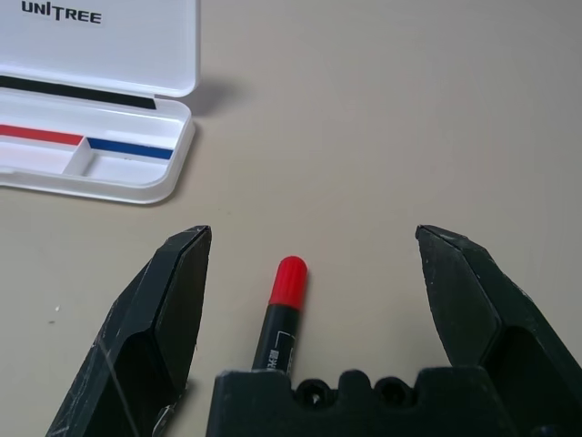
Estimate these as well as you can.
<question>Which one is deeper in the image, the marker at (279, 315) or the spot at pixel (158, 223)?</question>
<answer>spot at pixel (158, 223)</answer>
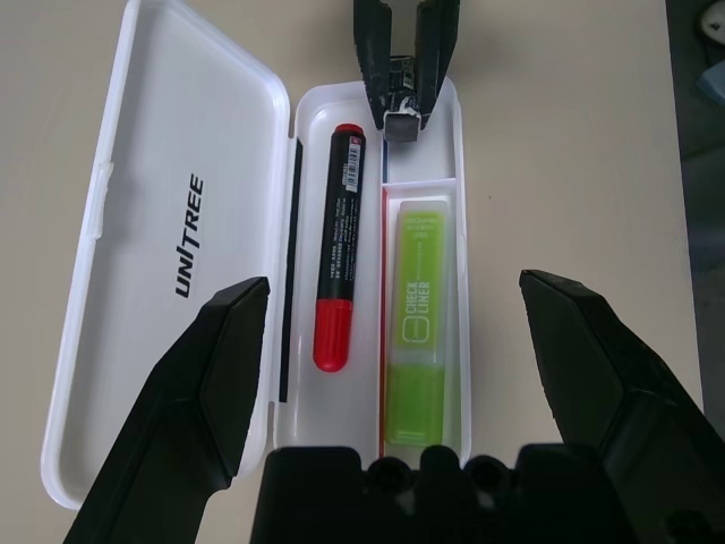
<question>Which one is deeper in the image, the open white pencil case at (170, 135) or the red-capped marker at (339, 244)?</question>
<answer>red-capped marker</answer>
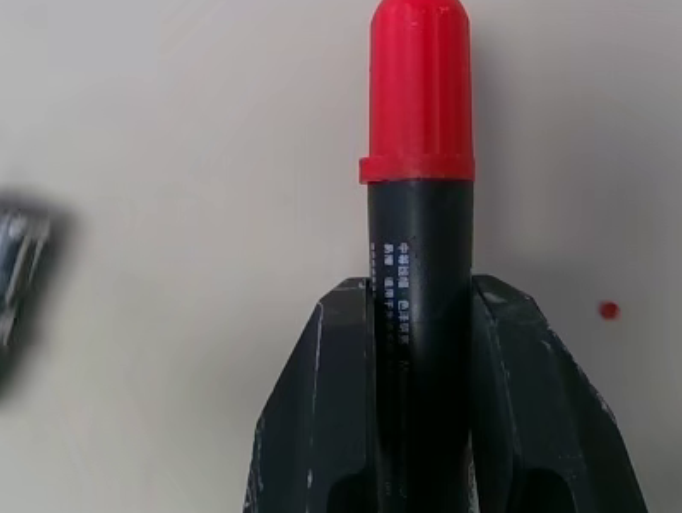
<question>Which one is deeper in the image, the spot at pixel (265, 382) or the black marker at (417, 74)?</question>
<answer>spot at pixel (265, 382)</answer>
